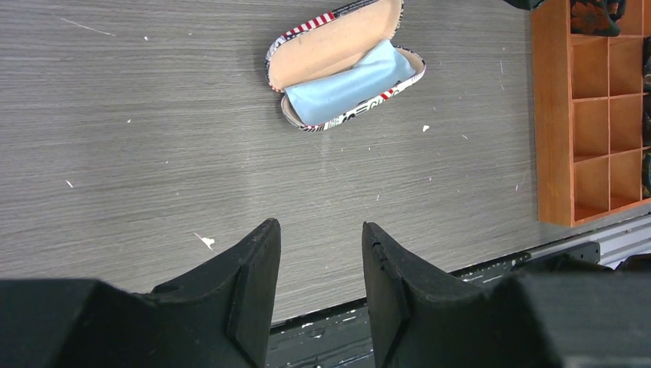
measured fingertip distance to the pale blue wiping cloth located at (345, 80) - 22.5 cm.
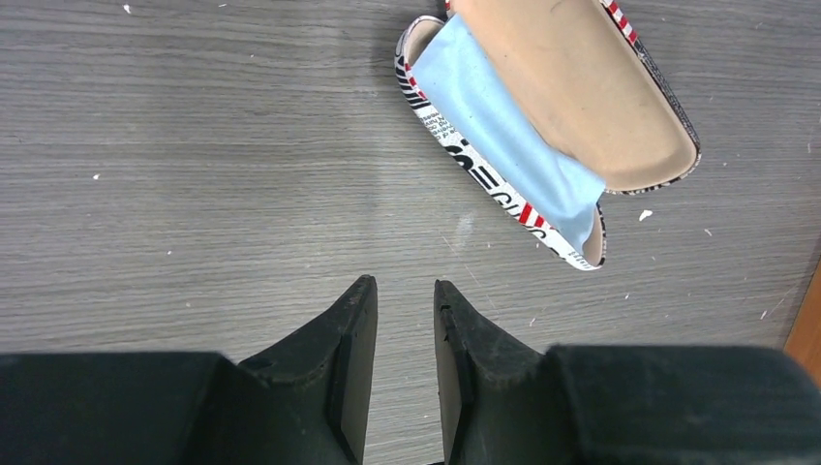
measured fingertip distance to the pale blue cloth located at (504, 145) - 10.3 cm.
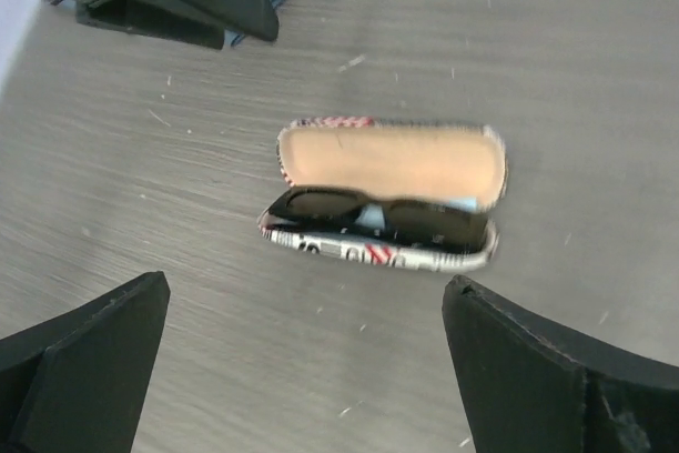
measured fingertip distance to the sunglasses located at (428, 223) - 17.7 cm.
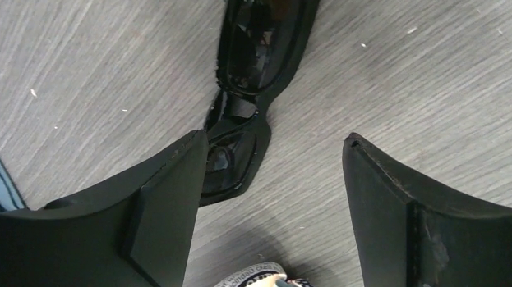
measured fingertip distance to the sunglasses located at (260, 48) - 3.9 cm.
